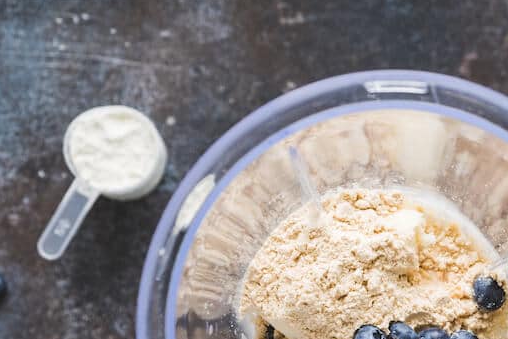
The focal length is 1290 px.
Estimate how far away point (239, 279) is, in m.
0.552
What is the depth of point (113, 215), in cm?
63.5
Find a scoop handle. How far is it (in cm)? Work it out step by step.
Pixel: (65, 220)
Edge pixels: (44, 257), (86, 186)
Size in the image = √((86 − 44)² + (257 − 186)²) = 82 px
True size ≈ 3.9 cm
Depth = focal length × true size ÷ size in the image = 1290 × 3.9 ÷ 82 = 61.4 cm
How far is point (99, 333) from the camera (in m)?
0.633
